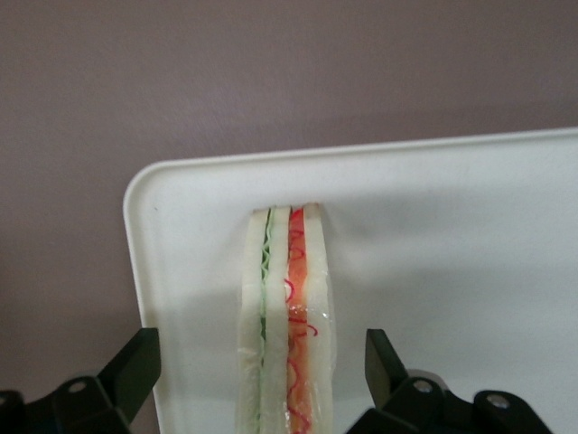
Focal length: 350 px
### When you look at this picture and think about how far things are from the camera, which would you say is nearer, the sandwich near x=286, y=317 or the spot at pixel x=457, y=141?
the sandwich near x=286, y=317

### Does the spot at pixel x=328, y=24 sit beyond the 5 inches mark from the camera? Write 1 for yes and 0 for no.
1

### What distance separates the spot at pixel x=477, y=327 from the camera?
around 9.8 inches

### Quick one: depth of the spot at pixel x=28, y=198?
around 9.8 inches

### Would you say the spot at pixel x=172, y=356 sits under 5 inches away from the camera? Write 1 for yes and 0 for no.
0

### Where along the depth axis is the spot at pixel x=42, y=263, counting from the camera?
around 10.1 inches

